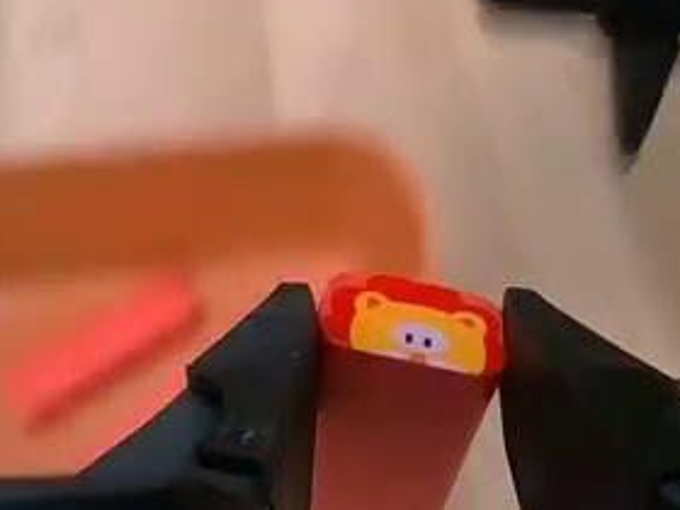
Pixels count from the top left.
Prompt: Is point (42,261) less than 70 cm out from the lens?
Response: Yep.

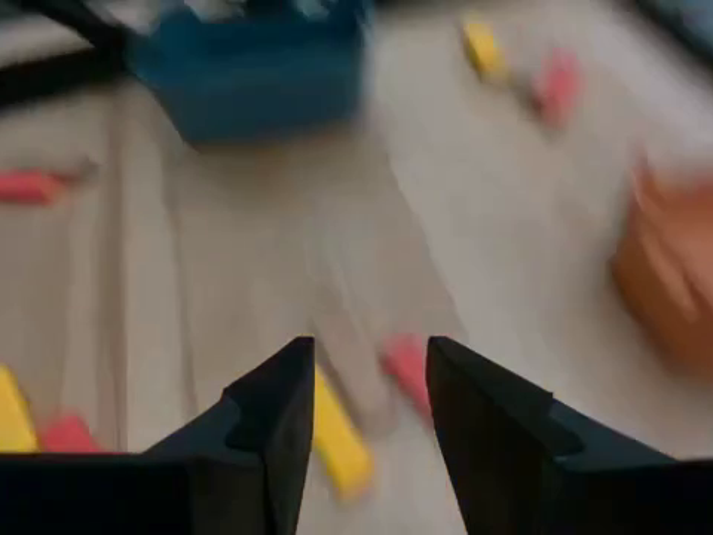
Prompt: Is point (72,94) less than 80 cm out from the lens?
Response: Yep.

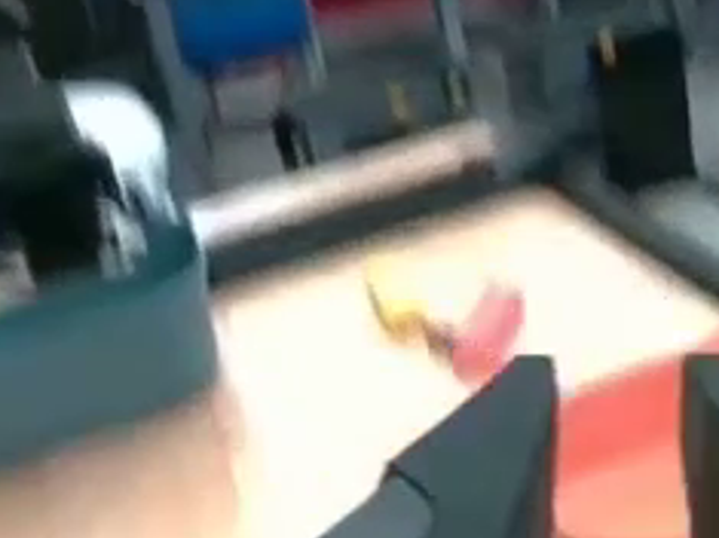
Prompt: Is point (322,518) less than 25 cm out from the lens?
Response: Nope.

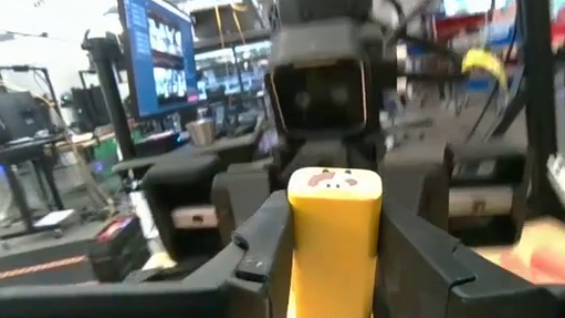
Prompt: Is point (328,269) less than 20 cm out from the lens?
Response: Yep.

